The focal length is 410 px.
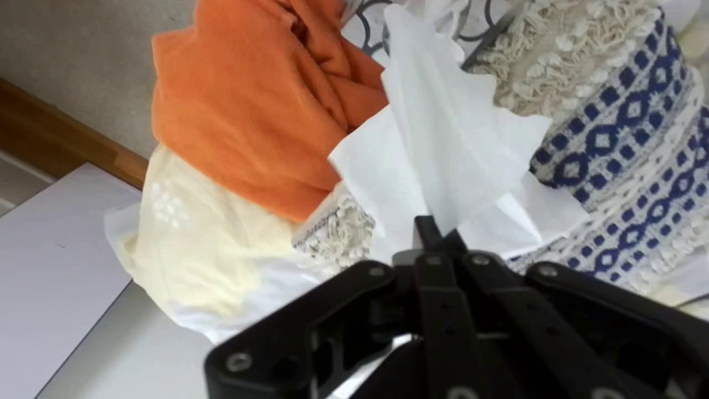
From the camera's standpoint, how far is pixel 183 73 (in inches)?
18.91

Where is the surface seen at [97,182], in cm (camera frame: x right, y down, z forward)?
(-81.8, -6.0, 128.2)

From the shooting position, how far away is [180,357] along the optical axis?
1.163m

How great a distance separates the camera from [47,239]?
108.9cm

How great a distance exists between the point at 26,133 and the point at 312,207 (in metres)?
1.218

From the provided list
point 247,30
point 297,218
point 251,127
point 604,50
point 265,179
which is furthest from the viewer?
point 297,218

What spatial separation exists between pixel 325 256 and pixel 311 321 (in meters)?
0.394

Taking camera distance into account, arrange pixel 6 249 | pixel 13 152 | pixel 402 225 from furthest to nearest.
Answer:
pixel 13 152 > pixel 6 249 > pixel 402 225

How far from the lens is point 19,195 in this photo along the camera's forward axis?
47.99 inches

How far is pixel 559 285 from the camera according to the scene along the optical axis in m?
0.113

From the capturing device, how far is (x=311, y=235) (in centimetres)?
48.5

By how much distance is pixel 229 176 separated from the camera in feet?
1.732

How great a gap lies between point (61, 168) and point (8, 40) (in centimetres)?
38.8

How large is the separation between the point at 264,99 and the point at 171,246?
29.5cm

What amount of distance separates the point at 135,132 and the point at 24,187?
0.365 meters

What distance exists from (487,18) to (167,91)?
1.223 ft

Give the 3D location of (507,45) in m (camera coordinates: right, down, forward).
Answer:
(0.145, -0.151, 0.393)

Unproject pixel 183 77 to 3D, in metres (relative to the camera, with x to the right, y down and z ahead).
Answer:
(-0.205, -0.146, 0.479)

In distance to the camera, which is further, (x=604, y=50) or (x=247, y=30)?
(x=247, y=30)

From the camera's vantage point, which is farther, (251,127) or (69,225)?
(69,225)

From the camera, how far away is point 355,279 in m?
0.115

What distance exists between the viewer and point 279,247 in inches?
23.65
